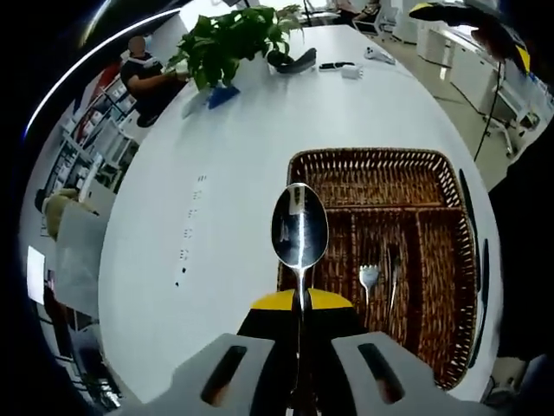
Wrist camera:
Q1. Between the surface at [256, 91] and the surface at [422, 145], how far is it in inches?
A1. around 19.3 in

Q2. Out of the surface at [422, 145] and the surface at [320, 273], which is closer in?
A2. the surface at [320, 273]

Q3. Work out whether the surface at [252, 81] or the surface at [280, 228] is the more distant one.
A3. the surface at [252, 81]

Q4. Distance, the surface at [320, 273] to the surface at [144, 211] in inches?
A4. around 19.3 in

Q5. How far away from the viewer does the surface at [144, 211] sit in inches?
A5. around 15.2 in

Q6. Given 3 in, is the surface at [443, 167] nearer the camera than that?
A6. no

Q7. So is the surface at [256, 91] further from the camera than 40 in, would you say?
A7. no

